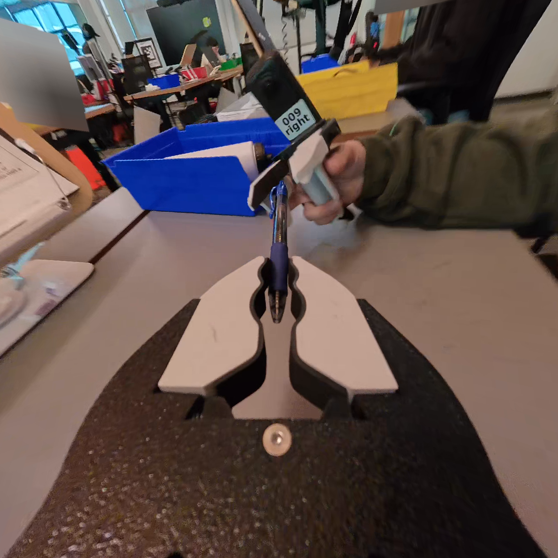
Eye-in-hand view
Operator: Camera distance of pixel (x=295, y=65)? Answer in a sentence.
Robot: Pixel (x=295, y=65) sits 352.7 cm from the camera.
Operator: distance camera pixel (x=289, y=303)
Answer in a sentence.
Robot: Seen from the camera, pixel (x=289, y=303) lies at a depth of 25.7 cm.
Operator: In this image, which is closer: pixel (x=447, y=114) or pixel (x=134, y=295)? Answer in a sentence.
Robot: Of pixel (x=447, y=114) and pixel (x=134, y=295), the one in front from the camera's view is pixel (x=134, y=295).
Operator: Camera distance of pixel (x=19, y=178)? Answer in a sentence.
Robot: The camera sees pixel (x=19, y=178) at a depth of 26.7 cm.
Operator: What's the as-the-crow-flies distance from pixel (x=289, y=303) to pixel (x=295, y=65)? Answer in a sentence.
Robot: The distance of pixel (x=289, y=303) from pixel (x=295, y=65) is about 461.4 cm.
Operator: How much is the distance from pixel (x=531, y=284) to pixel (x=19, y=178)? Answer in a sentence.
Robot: Between pixel (x=531, y=284) and pixel (x=19, y=178), the distance is 55.7 cm.
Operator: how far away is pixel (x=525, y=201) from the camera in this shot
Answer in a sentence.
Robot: The image puts pixel (x=525, y=201) at a depth of 26.7 cm.
